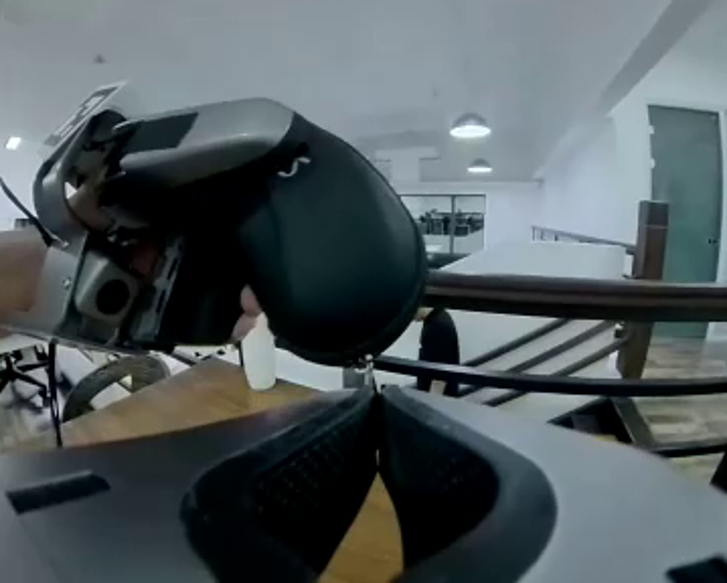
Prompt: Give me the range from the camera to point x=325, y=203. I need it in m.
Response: 0.11

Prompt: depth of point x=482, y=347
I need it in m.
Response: 2.01

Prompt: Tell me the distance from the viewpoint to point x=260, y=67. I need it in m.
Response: 3.49

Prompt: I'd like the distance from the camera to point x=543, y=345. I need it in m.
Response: 1.83

